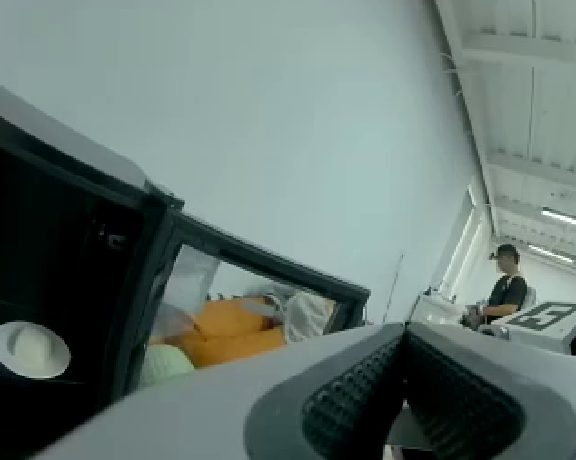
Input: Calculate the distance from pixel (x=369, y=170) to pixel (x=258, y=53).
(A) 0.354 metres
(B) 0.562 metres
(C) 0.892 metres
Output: (C)
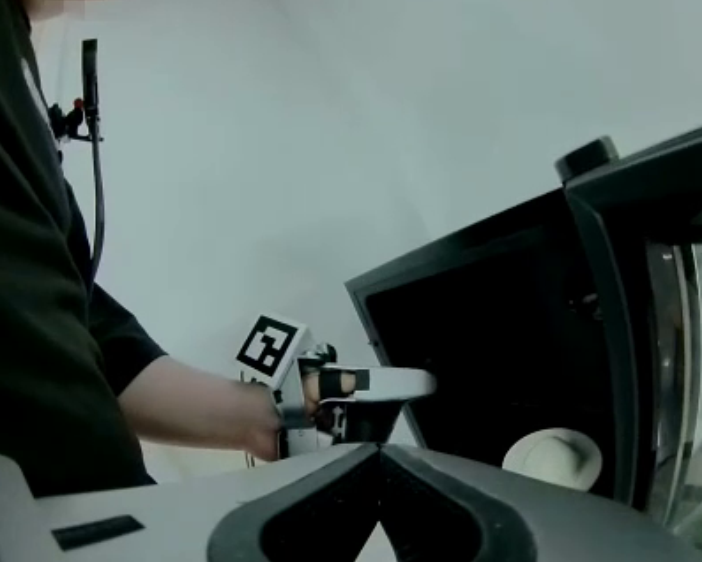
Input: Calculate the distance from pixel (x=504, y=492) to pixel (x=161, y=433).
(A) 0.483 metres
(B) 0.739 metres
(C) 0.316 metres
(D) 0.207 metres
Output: (C)
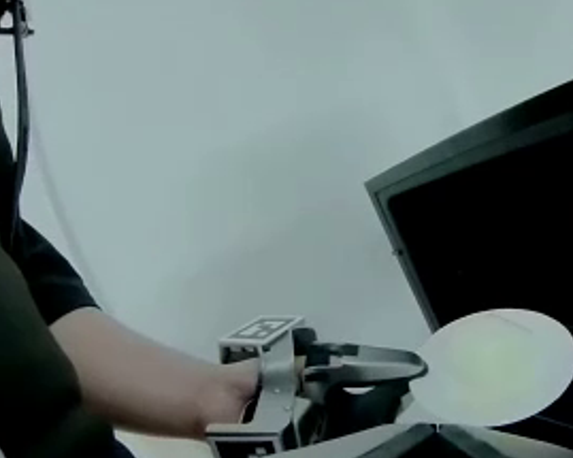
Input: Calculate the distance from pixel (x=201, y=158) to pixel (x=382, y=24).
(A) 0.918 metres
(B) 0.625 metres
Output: (B)
